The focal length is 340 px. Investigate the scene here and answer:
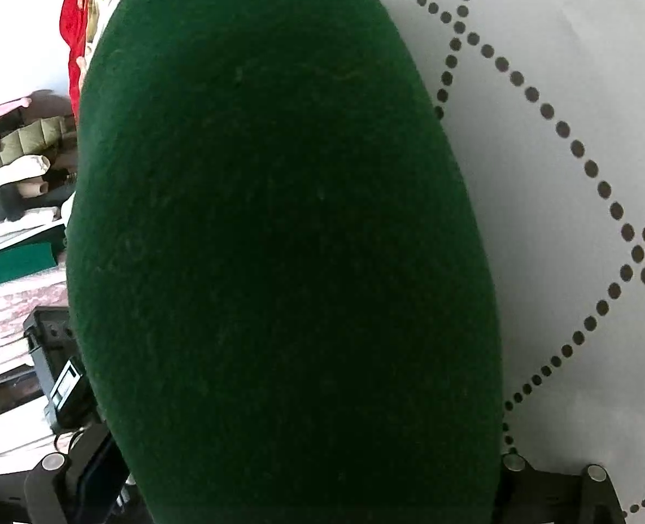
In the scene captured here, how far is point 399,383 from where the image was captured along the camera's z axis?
0.047 meters

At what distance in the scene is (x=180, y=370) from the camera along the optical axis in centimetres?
4.7

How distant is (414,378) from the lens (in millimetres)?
47

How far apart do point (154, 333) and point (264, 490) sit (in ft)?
0.105

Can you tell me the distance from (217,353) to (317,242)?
0.022 meters

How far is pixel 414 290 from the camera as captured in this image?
0.158 ft

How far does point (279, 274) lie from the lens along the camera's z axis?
0.046 metres

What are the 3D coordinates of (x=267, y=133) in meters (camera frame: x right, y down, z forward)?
(-0.007, -0.019, 0.046)

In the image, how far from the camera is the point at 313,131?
0.046 m

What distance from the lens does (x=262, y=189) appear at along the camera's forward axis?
46mm

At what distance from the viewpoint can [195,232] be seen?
0.046 metres

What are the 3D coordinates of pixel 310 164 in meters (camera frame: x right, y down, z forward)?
(-0.001, -0.014, 0.046)

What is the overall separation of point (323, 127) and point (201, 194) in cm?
2.0

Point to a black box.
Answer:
(59, 363)
